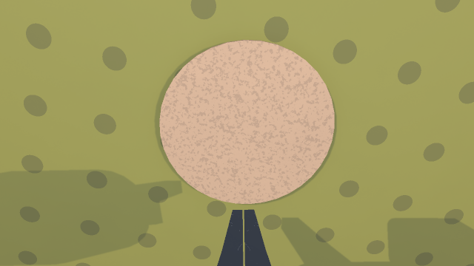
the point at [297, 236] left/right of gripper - right
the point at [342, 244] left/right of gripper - right
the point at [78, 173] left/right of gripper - left
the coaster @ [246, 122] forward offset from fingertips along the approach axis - 4.1 centimetres
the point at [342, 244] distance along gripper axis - 4.4 centimetres
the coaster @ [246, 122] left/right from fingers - 0.2 centimetres right
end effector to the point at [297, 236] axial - 4.3 centimetres
